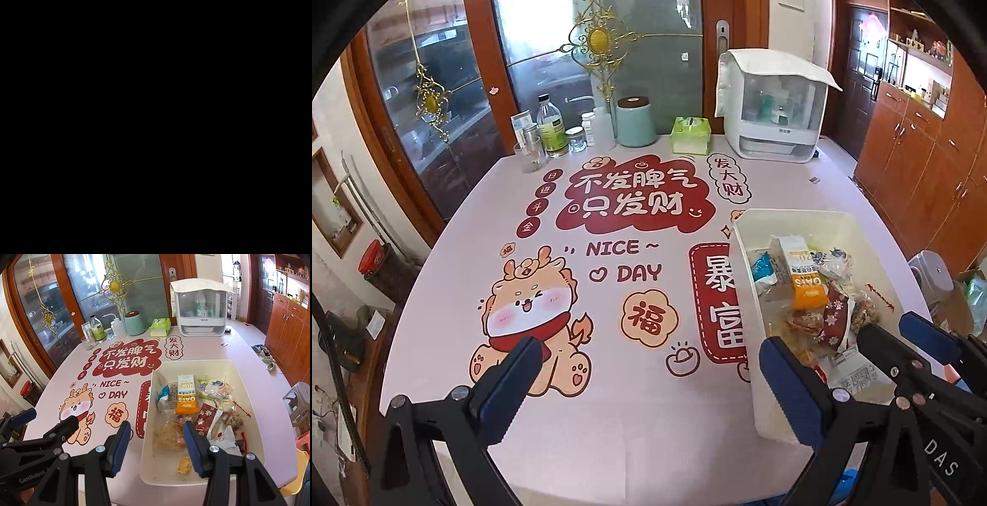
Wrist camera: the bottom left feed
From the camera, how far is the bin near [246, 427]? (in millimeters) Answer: 236 millimeters, roughly.
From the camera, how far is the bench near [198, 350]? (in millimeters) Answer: 543 millimeters, roughly.
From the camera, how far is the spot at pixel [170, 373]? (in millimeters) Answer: 401 millimeters, roughly.
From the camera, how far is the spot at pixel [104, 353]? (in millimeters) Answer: 673 millimeters, roughly.
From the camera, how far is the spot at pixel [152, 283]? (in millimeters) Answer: 611 millimeters, roughly.
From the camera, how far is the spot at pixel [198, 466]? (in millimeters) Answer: 67 millimeters, roughly.
